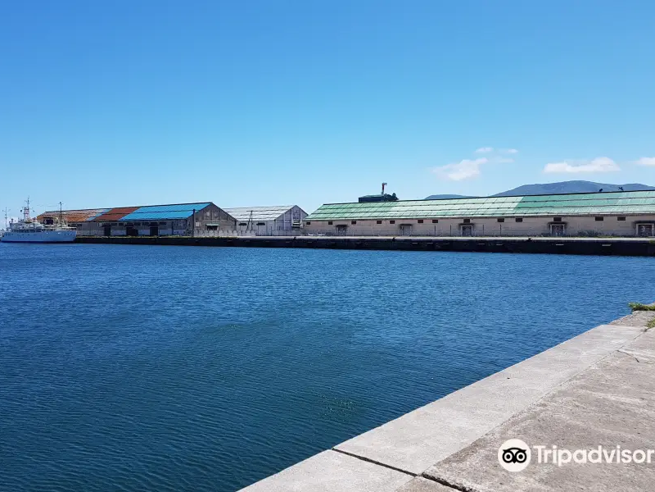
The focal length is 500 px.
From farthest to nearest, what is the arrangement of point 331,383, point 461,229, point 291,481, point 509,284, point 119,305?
point 461,229
point 509,284
point 119,305
point 331,383
point 291,481

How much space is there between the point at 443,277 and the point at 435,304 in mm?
13331

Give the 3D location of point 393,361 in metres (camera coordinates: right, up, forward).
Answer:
(1.89, -3.31, 14.39)

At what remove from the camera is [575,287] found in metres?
30.6

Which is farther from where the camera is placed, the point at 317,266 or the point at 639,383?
the point at 317,266

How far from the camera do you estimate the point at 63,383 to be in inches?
517

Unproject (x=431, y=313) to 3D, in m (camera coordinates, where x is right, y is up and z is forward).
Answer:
(4.65, -3.02, 22.39)

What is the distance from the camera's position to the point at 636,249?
54.4 m

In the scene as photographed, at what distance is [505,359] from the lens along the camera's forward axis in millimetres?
14217

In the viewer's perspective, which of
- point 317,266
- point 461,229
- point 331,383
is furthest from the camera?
point 461,229

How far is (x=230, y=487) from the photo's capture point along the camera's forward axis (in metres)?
7.72

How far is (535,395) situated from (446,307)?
1549cm

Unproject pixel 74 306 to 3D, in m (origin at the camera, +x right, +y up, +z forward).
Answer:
(-13.88, -3.30, 26.93)

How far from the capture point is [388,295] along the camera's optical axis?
28358 millimetres

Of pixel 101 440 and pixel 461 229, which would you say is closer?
pixel 101 440

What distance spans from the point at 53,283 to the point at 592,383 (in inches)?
1570

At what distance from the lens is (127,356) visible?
15.8m

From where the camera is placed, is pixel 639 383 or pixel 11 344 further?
pixel 11 344

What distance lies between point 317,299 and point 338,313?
466 cm

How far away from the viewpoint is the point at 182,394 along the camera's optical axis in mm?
12053

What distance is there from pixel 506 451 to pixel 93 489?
20.6 ft

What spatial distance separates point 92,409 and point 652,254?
57671 mm

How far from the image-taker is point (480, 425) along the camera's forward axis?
7.49m
